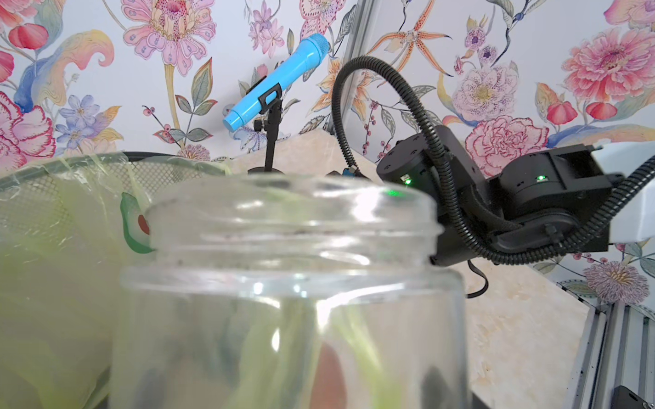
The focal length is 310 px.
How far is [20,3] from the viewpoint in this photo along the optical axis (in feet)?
1.046

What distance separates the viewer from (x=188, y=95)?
1.774 feet

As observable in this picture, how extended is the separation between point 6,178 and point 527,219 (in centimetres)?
37.5

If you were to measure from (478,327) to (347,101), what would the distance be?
2.089ft

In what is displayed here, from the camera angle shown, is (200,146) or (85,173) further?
(200,146)

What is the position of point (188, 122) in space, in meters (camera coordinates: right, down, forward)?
(-0.269, -0.146, 0.568)

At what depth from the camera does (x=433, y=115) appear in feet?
2.561

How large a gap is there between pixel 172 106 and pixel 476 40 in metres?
0.613

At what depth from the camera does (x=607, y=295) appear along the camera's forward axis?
0.688 meters

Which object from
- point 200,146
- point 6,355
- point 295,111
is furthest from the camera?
point 295,111

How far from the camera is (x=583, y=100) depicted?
610mm

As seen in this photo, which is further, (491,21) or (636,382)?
(491,21)

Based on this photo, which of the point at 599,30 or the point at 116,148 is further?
the point at 599,30

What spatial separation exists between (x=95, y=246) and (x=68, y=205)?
3.9 cm

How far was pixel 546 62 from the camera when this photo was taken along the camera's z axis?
62.3 centimetres

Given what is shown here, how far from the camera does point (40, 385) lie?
213mm

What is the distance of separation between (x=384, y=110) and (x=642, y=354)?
0.669m

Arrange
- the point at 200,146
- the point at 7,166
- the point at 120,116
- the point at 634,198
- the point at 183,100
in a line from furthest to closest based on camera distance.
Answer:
1. the point at 200,146
2. the point at 183,100
3. the point at 120,116
4. the point at 7,166
5. the point at 634,198

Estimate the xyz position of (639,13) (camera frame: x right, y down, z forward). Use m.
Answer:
(0.471, -0.272, 0.538)

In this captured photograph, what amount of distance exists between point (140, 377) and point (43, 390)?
0.270 m

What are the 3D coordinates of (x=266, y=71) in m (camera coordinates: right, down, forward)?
(-0.133, -0.265, 0.656)

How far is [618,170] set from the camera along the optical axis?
0.246 m

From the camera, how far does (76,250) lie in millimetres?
224
